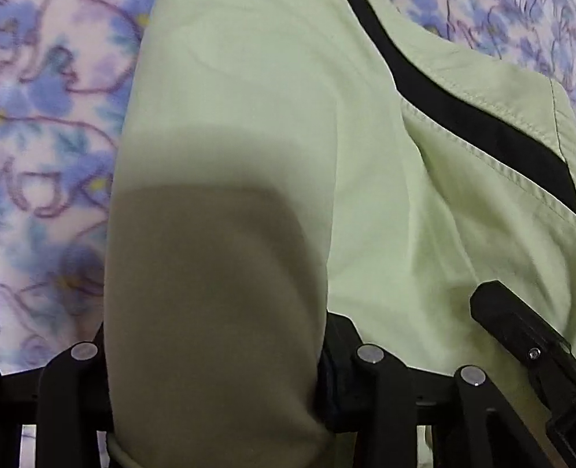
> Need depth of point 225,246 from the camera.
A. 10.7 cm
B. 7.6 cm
B
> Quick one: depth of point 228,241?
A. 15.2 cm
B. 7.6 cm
B
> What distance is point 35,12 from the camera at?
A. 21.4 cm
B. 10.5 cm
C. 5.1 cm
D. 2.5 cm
A
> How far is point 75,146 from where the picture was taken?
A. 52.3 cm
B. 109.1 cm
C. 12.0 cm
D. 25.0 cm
D
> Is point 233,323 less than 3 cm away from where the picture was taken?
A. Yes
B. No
B
